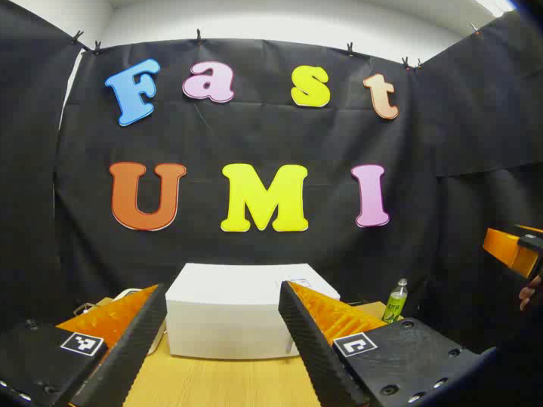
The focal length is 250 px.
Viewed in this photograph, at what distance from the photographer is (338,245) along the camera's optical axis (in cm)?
93.2

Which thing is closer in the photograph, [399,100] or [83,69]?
[83,69]

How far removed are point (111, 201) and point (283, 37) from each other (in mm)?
1213

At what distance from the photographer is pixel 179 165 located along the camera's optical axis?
83.8cm

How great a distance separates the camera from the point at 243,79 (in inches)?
34.87

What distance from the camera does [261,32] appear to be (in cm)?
95.7

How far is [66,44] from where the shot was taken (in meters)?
0.526

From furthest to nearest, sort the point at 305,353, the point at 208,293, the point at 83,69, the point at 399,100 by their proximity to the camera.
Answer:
the point at 399,100 > the point at 83,69 > the point at 208,293 > the point at 305,353

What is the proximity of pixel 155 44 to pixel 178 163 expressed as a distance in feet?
2.304

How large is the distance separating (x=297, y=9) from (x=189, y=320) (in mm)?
1784

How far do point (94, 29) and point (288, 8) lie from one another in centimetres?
137.8

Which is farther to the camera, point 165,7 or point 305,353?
point 165,7

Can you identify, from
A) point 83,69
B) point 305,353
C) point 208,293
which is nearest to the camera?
point 305,353

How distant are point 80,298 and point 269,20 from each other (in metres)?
1.886

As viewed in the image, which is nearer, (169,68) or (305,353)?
(305,353)

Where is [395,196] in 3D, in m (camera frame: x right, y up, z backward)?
(0.554, 0.020, -0.975)

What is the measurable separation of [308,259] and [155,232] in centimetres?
58.7

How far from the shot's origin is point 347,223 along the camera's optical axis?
938 mm

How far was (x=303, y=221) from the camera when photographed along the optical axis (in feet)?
2.994

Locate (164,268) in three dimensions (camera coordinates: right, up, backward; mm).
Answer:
(-390, -288, -815)

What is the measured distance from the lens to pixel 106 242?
0.755 m

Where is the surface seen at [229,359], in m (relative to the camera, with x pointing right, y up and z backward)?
(-0.077, -0.442, -0.477)

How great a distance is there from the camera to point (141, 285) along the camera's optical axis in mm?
795
